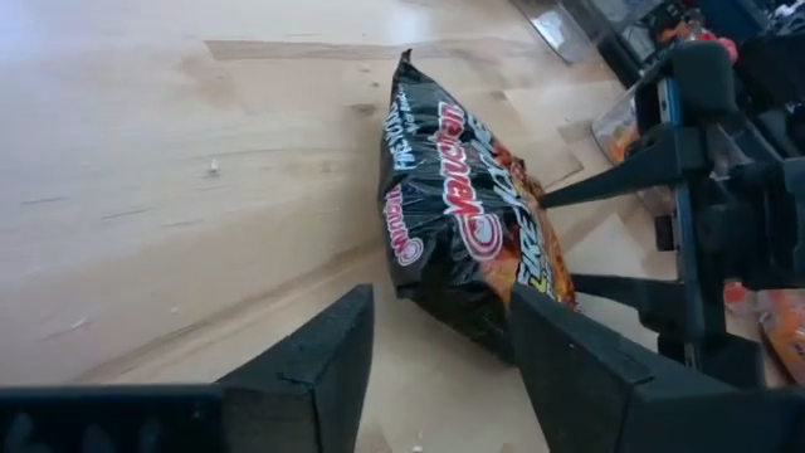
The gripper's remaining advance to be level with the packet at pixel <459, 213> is 3.7 cm.
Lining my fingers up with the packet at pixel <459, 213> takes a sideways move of 0.8 cm right.
